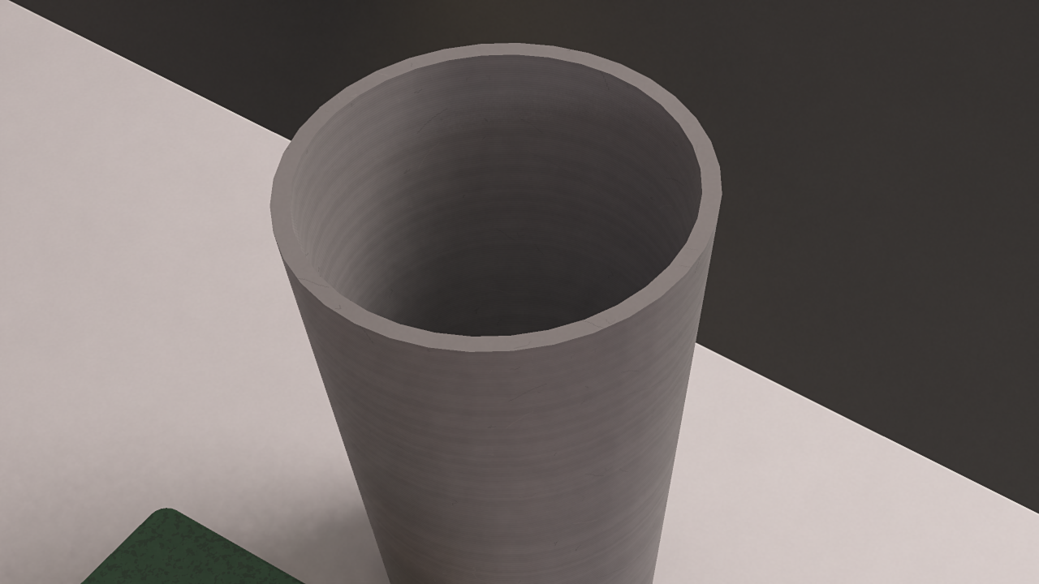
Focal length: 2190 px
Input: Is the distance from the camera to the spot at pixel 1017,79 greater than the distance to the cup at pixel 504,246? Reply YES or NO.
Output: YES
Input: Is the distance from the camera to the spot at pixel 1024,197 greater than the distance to the spot at pixel 332,439? Reply YES or NO.
Output: YES
Input: Is the distance from the camera to the spot at pixel 523,478 greater than the distance to the spot at pixel 864,459? Reply YES or NO.
Output: NO
Input: What depth does the camera see the spot at pixel 482,304 at?
Output: 15.4 in or so.
Input: Need depth of the spot at pixel 685,216 from the camera.
Output: The depth is 13.7 in.
Input: Between the cup at pixel 504,246 and the spot at pixel 864,459, how far is it?
Output: Straight line: 3.4 in.
